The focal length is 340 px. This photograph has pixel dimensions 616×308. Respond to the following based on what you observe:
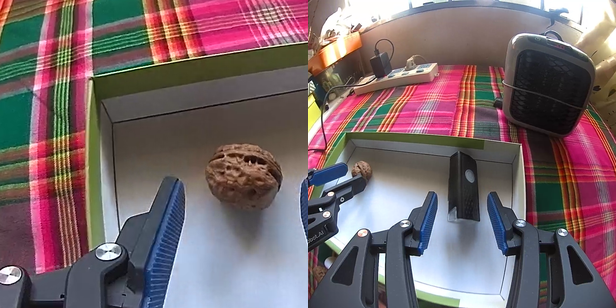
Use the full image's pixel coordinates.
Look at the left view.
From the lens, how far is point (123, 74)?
5.70 inches

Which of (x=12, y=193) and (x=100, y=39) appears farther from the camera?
(x=100, y=39)

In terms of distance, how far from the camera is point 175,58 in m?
0.188

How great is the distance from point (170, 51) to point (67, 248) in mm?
120

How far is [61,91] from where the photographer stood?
0.624 feet

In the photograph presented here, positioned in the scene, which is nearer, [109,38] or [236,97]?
[236,97]

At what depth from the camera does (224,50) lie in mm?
185

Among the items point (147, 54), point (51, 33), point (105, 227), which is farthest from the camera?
point (51, 33)

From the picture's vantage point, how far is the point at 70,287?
0.247ft

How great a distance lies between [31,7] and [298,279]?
253 millimetres

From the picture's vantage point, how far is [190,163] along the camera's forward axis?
155mm

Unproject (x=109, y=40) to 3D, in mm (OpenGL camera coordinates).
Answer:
(-30, 69, -205)

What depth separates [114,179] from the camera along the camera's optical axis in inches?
6.20

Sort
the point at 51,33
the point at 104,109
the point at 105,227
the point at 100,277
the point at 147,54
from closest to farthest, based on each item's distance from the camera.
1. the point at 100,277
2. the point at 105,227
3. the point at 104,109
4. the point at 147,54
5. the point at 51,33

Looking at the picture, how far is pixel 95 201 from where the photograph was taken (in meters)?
0.123

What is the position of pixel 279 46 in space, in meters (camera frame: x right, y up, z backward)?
(0.054, 0.047, -0.137)

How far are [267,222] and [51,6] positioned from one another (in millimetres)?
212

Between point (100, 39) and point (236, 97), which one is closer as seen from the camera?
point (236, 97)

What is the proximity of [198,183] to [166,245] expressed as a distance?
0.056 metres

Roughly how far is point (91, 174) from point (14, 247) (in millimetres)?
65

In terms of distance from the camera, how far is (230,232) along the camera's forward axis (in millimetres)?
137

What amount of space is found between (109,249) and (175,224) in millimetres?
30

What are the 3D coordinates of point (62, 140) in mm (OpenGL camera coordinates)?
(-48, 6, -174)
